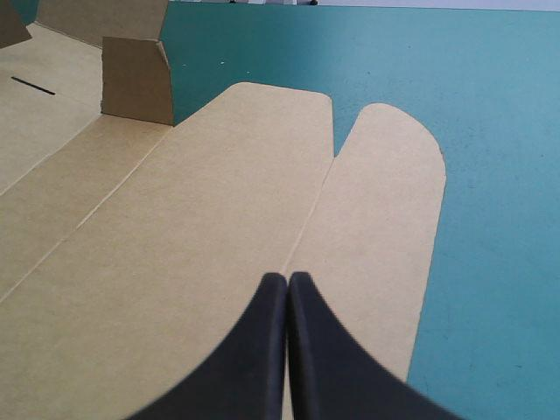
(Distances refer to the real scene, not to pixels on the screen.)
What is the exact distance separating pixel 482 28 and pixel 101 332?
0.609m

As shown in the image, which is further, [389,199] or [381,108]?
[381,108]

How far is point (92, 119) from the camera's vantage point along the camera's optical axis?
0.472 meters

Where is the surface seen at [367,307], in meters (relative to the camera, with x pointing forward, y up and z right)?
(0.296, -0.081, 0.061)

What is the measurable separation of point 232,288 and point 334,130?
0.213 meters

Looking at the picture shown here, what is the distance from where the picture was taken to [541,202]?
1.203 feet

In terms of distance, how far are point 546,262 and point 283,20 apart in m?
0.498

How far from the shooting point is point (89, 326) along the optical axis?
28.9 centimetres

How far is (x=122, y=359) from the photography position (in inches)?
10.66

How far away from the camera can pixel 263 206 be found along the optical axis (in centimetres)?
36.9

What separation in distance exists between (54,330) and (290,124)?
0.285 metres

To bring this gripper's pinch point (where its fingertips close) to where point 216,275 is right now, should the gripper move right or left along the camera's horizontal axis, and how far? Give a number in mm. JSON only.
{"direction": "left", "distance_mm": 47}

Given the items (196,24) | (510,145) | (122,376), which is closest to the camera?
(122,376)

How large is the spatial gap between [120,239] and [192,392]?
0.993 feet

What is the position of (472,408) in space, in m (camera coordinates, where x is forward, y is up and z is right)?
(0.250, -0.125, 0.111)

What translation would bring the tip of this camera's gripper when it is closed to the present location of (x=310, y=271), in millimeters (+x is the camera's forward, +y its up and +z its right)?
(196, -28, 22)

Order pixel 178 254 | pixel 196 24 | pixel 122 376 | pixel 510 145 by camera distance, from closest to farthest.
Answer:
pixel 122 376, pixel 178 254, pixel 510 145, pixel 196 24

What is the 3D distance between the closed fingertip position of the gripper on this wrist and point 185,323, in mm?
187

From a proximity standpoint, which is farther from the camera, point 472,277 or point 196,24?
point 196,24

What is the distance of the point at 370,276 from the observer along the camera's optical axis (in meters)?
0.315

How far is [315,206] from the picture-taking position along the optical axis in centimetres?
36.8

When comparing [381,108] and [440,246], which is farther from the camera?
[381,108]

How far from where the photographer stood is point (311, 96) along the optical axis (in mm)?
501

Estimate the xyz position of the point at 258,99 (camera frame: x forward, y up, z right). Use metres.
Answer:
(0.500, 0.105, -0.024)

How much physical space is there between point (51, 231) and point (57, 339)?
105 mm

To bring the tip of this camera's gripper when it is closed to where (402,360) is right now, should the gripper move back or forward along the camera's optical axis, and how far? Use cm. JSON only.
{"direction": "forward", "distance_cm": 14.7}

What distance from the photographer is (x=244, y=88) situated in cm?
51.9
